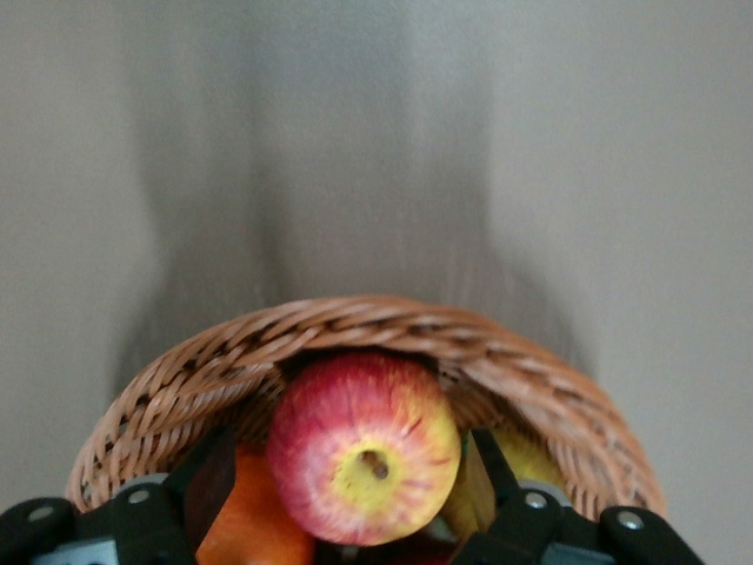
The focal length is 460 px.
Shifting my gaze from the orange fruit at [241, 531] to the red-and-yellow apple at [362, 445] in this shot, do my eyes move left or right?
right
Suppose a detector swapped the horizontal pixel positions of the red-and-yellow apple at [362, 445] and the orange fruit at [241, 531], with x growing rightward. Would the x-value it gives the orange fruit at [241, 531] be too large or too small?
too large
